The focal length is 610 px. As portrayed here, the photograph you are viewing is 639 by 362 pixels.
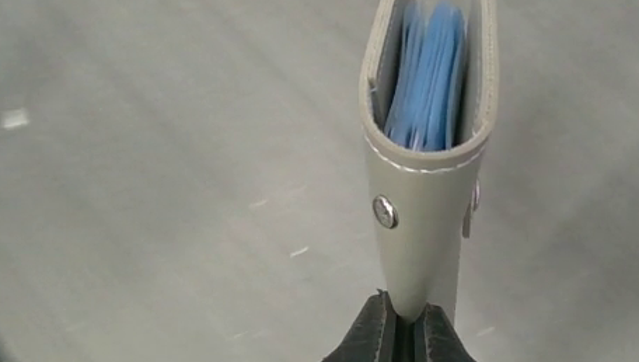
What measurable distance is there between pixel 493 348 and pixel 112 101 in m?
0.25

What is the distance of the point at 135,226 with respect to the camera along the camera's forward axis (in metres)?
0.36

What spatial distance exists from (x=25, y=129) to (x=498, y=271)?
287 mm

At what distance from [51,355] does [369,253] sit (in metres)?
0.20

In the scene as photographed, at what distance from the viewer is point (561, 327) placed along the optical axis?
269 millimetres

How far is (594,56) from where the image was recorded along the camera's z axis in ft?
0.93

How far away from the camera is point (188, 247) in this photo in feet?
1.13

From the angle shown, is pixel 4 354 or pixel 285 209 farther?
pixel 4 354

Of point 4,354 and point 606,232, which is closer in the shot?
point 606,232

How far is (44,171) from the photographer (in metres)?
0.38

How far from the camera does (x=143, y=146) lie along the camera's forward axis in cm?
36.1

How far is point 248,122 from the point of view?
0.34 meters

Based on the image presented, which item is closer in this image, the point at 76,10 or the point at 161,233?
the point at 161,233

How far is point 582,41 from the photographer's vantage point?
0.28 meters

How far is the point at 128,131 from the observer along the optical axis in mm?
366

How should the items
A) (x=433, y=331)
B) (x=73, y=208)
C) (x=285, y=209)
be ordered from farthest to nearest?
(x=73, y=208) > (x=285, y=209) > (x=433, y=331)

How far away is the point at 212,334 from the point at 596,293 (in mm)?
200

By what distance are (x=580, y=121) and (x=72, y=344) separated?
0.30 m

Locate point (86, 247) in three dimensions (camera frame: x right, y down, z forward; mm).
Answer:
(-130, 39, 366)

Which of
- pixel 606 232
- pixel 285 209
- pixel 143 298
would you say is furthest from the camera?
pixel 143 298

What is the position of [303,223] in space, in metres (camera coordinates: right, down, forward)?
(-0.007, 0.023, 0.322)

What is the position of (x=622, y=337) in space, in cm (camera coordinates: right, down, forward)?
(14.1, 7.2, 25.9)

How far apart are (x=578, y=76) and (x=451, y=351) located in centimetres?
22.3
